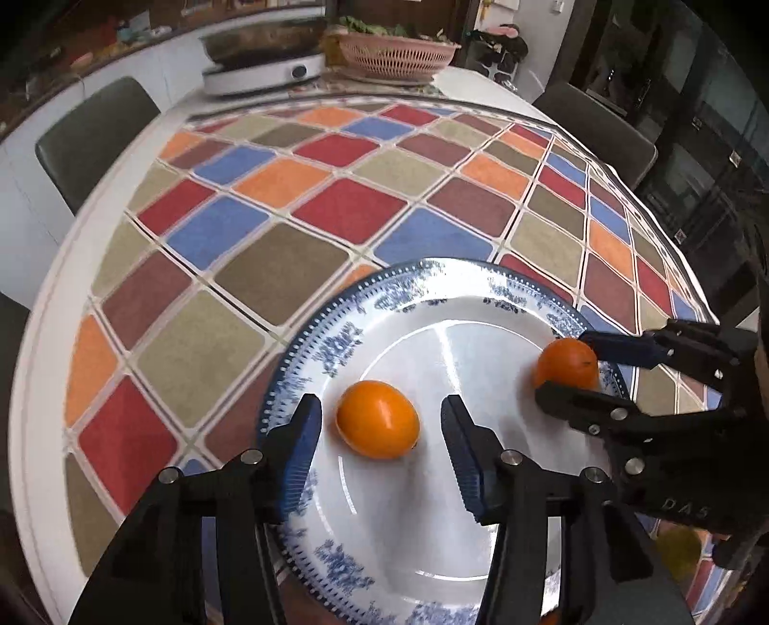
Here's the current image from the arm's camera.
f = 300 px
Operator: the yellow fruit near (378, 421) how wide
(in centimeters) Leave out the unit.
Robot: 4
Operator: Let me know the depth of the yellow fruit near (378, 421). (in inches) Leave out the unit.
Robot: 4
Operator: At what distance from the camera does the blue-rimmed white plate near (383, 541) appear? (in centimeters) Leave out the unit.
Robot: 11
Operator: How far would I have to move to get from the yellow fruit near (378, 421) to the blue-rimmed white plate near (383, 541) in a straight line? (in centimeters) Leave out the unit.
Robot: 6
